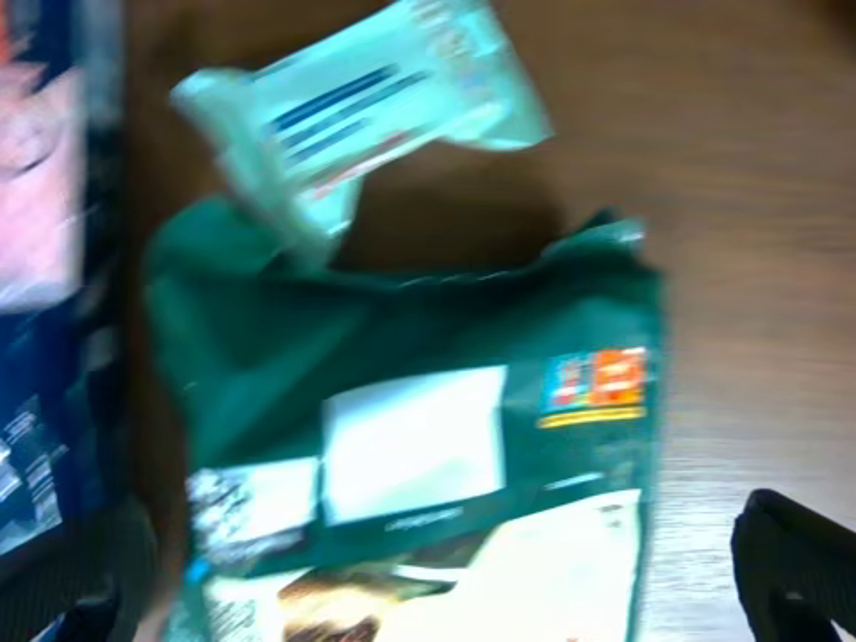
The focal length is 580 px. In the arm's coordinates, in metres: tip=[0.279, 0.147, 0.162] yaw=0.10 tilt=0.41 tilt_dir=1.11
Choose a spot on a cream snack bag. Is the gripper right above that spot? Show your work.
Cream snack bag: pixel (412, 79)
Spot straight below the gripper: (388, 395)
Error right in the image ~ 0.014 m
Error up in the image ~ 0.110 m
Image right, in the arm's axes = (cos(yaw), sin(yaw)) = (cos(0.10), sin(0.10)) = (0.995, 0.100)
Image up, in the arm's axes = (-sin(yaw), cos(yaw)) = (-0.100, 0.995)
Move = error right * image right + error up * image up = 0.014 * (0.995, 0.100) + 0.110 * (-0.100, 0.995) = (0.003, 0.111) m
New position = tip + move = (0.279, 0.147) + (0.003, 0.111) = (0.282, 0.258) m
Length of the move = sqrt(0.003**2 + 0.111**2) = 0.111 m
Lined up (within 0.02 m)? 0.111 >= 0.02, so no
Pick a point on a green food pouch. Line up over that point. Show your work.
Green food pouch: pixel (421, 409)
Spot straight below the gripper: (388, 395)
Error right in the image ~ 0.010 m
Error up in the image ~ -0.006 m
Image right, in the arm's axes = (cos(yaw), sin(yaw)) = (cos(0.10), sin(0.10)) = (0.995, 0.100)
Image up, in the arm's axes = (-sin(yaw), cos(yaw)) = (-0.100, 0.995)
Move = error right * image right + error up * image up = 0.010 * (0.995, 0.100) + (-0.006) * (-0.100, 0.995) = (0.011, -0.005) m
New position = tip + move = (0.279, 0.147) + (0.011, -0.005) = (0.290, 0.142) m
Length of the move = sqrt(0.011**2 + (-0.005)**2) = 0.012 m
Lined up before the move (within 0.02 m)? 0.012 < 0.02, so yes
